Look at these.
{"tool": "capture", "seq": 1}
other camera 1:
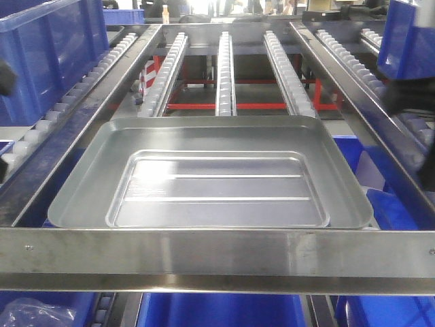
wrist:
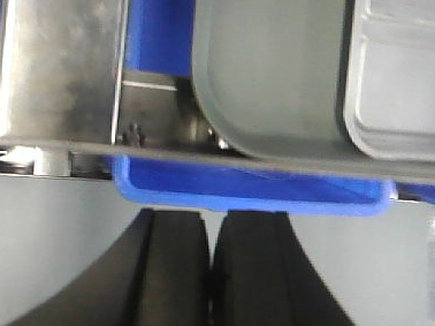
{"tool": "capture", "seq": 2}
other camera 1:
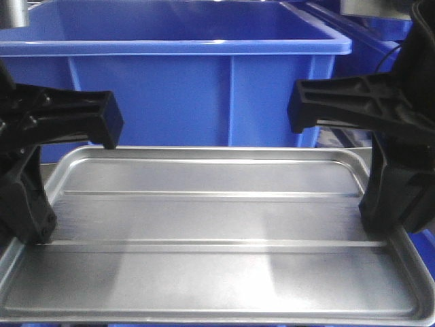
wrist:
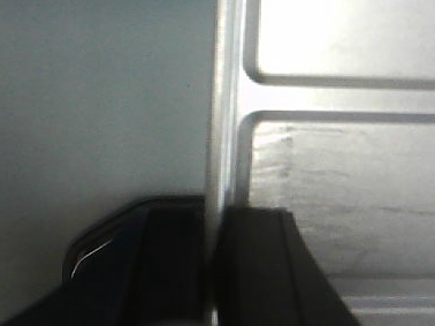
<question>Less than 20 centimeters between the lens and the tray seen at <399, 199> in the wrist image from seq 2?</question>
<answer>yes</answer>
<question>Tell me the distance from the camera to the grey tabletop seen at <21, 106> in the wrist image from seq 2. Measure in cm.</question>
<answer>93.2</answer>
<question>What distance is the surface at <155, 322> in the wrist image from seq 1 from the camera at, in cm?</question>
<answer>8.2</answer>
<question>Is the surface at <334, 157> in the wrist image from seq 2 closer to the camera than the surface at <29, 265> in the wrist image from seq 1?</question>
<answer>yes</answer>
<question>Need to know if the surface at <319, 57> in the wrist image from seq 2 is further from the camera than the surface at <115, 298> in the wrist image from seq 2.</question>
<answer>yes</answer>
